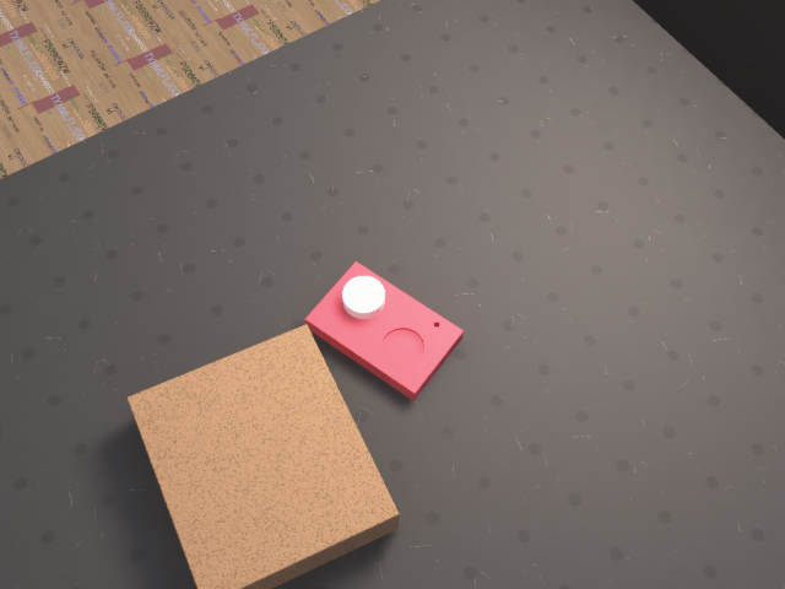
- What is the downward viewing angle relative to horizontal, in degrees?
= 61
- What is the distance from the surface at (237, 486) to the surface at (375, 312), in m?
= 0.222
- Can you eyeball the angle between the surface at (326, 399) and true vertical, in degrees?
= 90
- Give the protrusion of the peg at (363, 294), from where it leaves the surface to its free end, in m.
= 0.013
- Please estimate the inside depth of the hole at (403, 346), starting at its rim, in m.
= 0.004
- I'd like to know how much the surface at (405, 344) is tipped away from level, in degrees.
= 0
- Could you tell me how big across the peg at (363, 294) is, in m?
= 0.042
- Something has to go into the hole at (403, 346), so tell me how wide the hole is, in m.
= 0.042
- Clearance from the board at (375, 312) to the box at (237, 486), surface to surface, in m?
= 0.014
